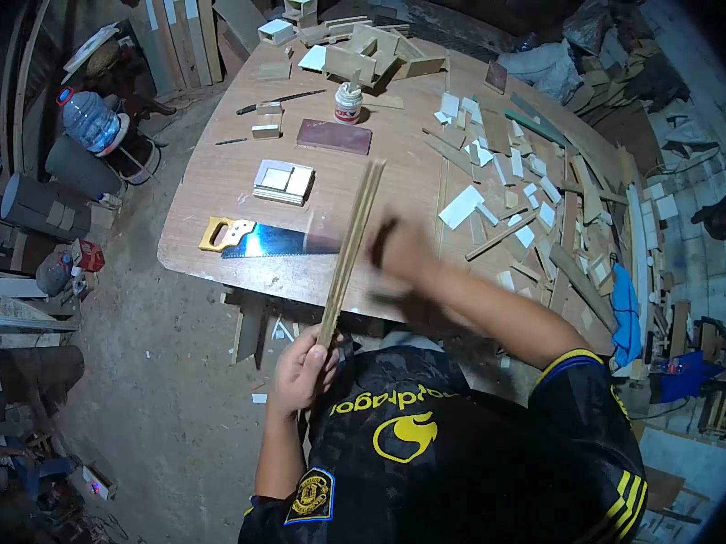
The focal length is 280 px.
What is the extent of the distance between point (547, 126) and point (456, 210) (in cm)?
73.1

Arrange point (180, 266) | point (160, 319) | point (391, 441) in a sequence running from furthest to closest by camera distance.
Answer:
point (160, 319) > point (180, 266) > point (391, 441)

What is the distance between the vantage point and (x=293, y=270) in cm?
69.9

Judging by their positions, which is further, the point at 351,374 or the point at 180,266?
the point at 180,266

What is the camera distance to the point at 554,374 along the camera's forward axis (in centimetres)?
26.6

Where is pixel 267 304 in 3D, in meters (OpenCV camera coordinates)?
(-0.490, 0.163, 1.375)

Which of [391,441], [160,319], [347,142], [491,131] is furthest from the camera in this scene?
[160,319]

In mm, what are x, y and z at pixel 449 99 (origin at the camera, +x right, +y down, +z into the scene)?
(324, -636, 853)

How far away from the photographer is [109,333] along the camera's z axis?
48.78 inches

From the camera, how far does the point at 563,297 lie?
79.6 centimetres

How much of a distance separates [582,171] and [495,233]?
54.5 centimetres

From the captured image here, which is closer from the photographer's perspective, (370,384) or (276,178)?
(370,384)

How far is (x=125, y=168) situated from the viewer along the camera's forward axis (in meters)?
1.301

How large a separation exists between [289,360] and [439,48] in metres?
1.363

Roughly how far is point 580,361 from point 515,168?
0.802 meters

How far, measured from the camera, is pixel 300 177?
0.704 metres

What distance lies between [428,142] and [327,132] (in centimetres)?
32.2

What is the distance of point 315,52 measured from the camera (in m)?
0.787

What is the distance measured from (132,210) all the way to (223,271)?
145.1cm

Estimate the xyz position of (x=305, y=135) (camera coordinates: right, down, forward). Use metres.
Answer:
(-0.169, -0.413, 0.755)

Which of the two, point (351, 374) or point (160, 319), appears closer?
point (351, 374)

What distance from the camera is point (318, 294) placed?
703 mm

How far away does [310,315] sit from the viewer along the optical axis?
4.491 ft
